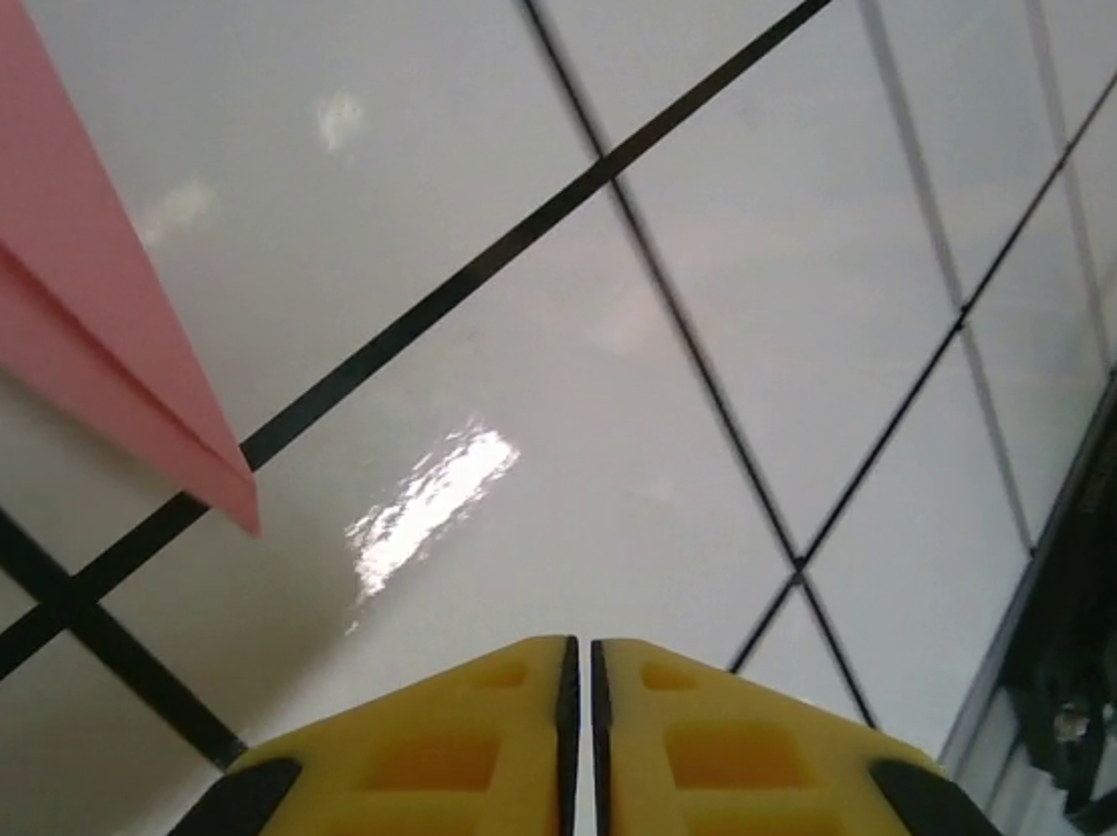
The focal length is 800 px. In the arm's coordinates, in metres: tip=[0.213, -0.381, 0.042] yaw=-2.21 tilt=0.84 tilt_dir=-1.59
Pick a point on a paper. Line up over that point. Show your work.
Paper: pixel (47, 287)
Where the gripper would land: (436, 612)
Offset right in the image ≈ -0.048 m
Offset up in the image ≈ 0.045 m
Image right, in the arm's axes = (cos(yaw), sin(yaw)) = (cos(-2.21), sin(-2.21)) = (-0.597, -0.803)
Image up, in the arm's axes = (-sin(yaw), cos(yaw)) = (0.803, -0.597)
Move = offset right × image right + offset up × image up = -0.048 × (-0.597, -0.803) + 0.045 × (0.803, -0.597) = (0.065, 0.012) m
New position = tip + move = (0.213, -0.381) + (0.065, 0.012) = (0.278, -0.369) m
Distance to move = √(0.065² + 0.012²) = 0.066 m
Already lined up (within 0.02 m)? 0.066 ≥ 0.02, so no
